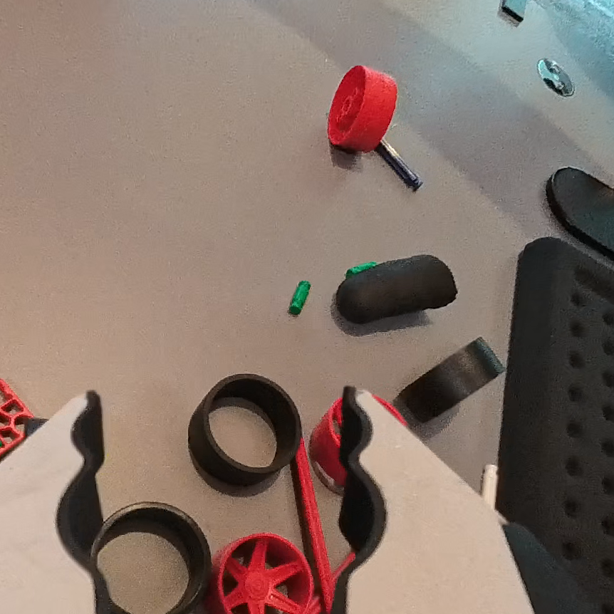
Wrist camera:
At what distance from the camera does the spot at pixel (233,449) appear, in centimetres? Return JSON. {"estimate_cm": 23.2}
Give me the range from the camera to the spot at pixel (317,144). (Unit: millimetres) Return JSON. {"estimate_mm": 355}
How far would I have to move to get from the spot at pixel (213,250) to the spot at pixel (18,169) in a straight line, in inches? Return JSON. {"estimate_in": 3.6}
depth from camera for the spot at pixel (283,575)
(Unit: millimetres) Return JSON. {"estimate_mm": 202}
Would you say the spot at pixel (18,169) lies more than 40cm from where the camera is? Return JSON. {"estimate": false}
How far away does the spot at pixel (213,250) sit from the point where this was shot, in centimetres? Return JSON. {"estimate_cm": 28.2}
